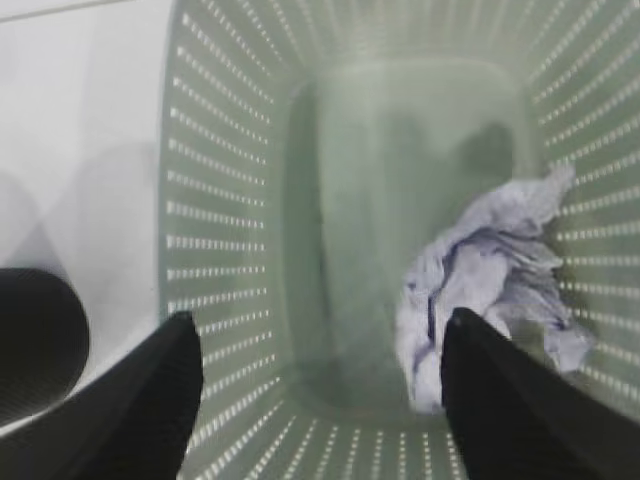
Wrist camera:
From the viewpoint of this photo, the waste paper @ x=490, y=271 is 204 mm away.
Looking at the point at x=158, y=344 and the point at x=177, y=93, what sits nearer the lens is the point at x=158, y=344.
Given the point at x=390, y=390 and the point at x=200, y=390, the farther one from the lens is the point at x=390, y=390.
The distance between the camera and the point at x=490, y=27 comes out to 210 mm.
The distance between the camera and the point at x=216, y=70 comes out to 194 mm.
